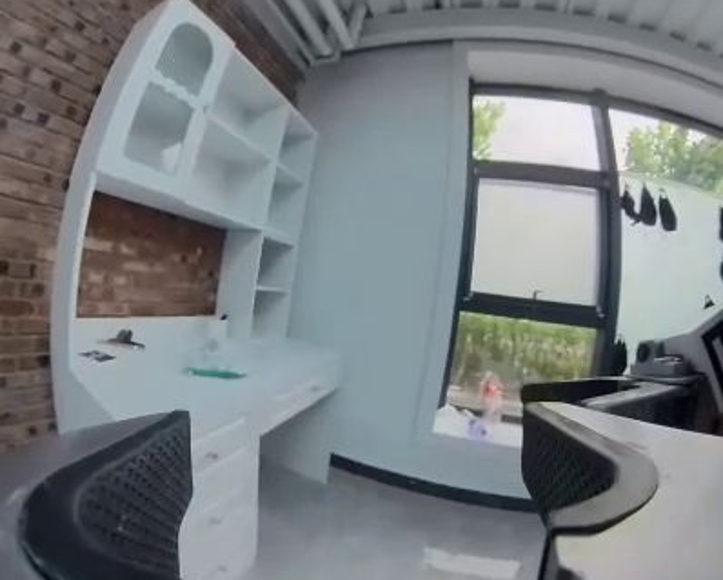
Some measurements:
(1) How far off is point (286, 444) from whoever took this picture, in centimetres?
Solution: 140.6 centimetres
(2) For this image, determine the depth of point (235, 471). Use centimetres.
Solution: 64.6 centimetres
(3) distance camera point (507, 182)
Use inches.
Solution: 62.4 inches
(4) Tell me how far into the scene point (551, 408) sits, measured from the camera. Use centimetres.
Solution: 9.3 centimetres
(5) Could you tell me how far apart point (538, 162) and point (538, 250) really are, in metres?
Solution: 0.591 metres
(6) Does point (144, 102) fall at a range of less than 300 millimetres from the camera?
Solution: No
